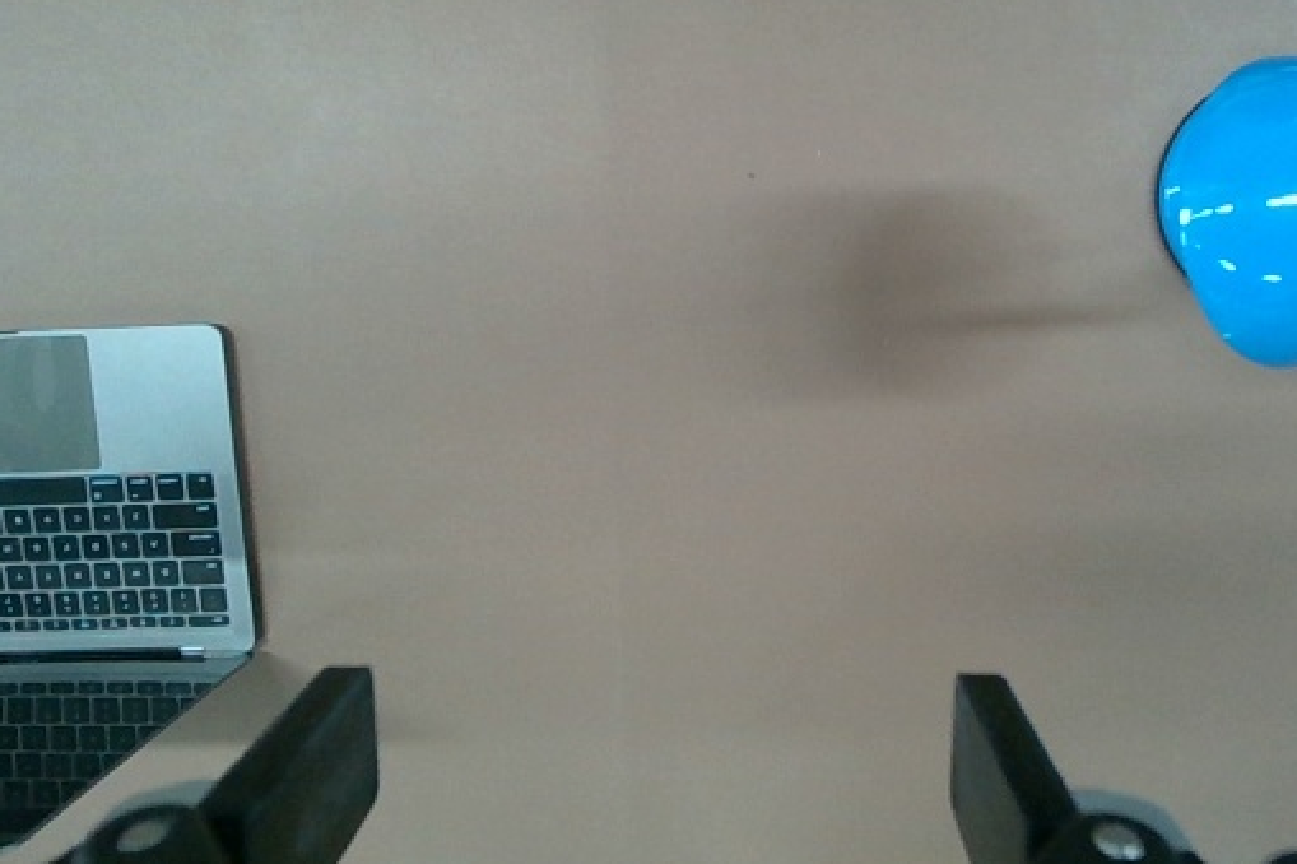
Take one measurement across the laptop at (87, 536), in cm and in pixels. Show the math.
Physical size ≈ 26.5 cm
Endpoints: (87, 330), (87, 786)
Size in the image = 786 - 330 = 456 px
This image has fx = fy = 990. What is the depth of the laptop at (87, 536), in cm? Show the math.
Distance = focal length · physical size / size in the image = 990 · 26.5 / 456 = 57.5 cm
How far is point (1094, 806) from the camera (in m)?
0.632
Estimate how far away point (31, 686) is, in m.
0.599
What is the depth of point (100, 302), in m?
0.605
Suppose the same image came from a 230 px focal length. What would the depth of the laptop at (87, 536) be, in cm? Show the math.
Distance = focal length · physical size / size in the image = 230 · 26.5 / 456 = 13.4 cm
